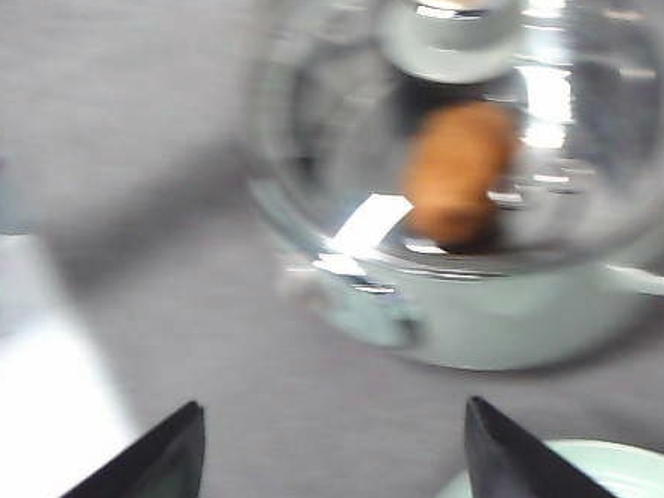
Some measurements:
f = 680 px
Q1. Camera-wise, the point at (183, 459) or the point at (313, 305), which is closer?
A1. the point at (183, 459)

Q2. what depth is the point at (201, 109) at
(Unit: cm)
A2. 57.3 centimetres

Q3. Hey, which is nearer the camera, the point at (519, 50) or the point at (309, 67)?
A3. the point at (519, 50)

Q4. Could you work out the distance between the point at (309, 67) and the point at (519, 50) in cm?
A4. 14.4 centimetres

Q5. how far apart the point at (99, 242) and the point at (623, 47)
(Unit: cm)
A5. 38.3 centimetres

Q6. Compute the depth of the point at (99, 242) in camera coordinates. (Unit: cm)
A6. 52.3 centimetres

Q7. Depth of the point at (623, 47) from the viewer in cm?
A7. 38.7 centimetres

